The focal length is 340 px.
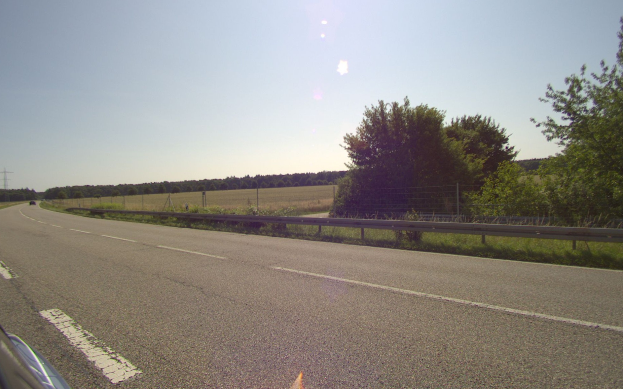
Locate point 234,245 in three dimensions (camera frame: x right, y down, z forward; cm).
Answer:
(-263, 171, 1148)

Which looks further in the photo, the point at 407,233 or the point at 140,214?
the point at 140,214

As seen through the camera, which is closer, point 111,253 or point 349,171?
point 111,253

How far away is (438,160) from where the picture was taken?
19.2 meters

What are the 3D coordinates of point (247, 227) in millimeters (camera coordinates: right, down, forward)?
(-3058, 1554, 16067)

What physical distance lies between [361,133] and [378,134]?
136 cm

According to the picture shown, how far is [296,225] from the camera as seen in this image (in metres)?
14.4

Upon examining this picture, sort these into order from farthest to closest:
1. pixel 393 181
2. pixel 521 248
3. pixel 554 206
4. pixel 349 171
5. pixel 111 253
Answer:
1. pixel 349 171
2. pixel 393 181
3. pixel 554 206
4. pixel 111 253
5. pixel 521 248

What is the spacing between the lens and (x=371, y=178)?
20.7 meters

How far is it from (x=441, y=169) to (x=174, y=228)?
15705mm

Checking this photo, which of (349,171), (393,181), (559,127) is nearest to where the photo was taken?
(559,127)

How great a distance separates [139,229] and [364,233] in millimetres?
13833

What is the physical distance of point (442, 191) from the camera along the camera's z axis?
18.6 meters

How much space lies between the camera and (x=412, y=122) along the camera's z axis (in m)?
19.2

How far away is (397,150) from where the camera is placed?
1948 cm

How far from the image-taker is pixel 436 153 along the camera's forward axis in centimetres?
1906

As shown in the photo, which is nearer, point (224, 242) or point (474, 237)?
point (474, 237)

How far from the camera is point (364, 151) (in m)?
20.7

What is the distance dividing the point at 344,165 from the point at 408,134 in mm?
5565

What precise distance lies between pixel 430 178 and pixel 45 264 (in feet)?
64.3

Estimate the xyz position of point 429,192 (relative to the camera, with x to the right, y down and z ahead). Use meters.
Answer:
(6.68, -0.09, 19.16)

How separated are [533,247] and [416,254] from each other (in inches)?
109

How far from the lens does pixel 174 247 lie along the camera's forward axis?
11.0 m
